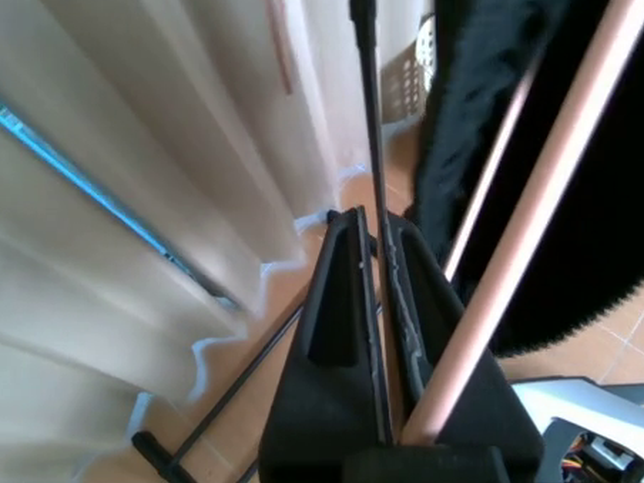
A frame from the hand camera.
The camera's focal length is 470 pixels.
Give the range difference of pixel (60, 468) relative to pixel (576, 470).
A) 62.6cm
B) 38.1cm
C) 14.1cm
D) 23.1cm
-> D
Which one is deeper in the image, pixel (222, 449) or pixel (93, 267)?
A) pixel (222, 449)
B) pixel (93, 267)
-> A
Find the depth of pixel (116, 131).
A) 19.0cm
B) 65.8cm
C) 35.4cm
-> B
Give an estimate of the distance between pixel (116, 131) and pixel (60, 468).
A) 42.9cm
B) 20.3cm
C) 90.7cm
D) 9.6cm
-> C
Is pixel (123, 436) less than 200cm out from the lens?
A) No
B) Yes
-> B
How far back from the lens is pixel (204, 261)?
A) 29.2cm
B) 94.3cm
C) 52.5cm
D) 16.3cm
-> B
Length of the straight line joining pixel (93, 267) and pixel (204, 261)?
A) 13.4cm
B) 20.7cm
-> B
